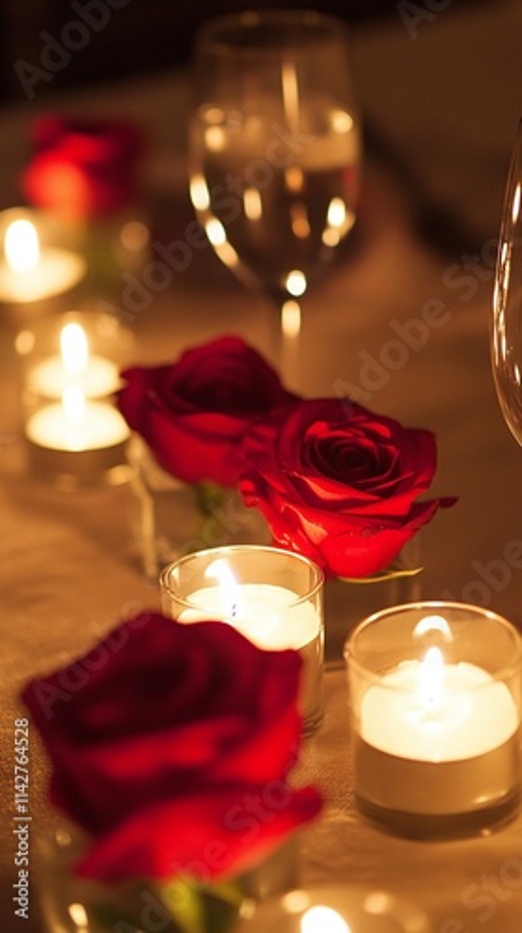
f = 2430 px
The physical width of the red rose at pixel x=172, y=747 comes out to 7.8 centimetres.
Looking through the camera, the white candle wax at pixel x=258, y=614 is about 83.7 centimetres away.
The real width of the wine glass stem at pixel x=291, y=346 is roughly 0.9 centimetres.
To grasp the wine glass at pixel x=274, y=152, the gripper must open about 7.2 centimetres.
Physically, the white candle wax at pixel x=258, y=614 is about 4.6 centimetres in length.
